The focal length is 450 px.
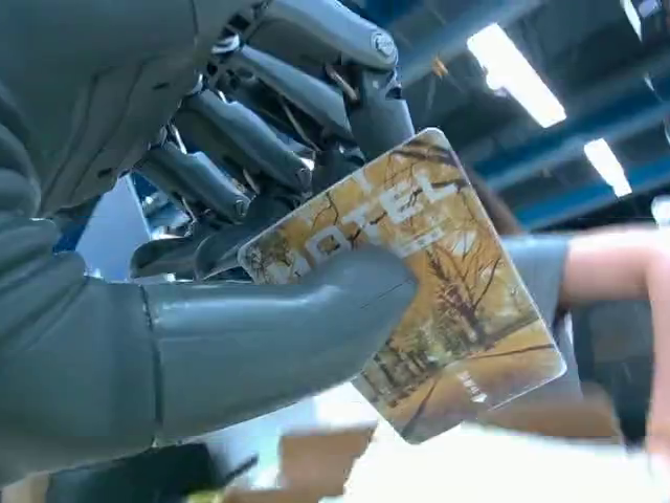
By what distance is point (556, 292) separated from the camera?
0.567 m

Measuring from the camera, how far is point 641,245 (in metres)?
0.495

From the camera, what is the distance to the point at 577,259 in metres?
0.549

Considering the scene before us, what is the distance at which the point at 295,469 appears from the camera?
25.2 centimetres

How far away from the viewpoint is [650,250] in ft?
1.588

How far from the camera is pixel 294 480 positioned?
0.781ft

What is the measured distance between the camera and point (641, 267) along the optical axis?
0.492m
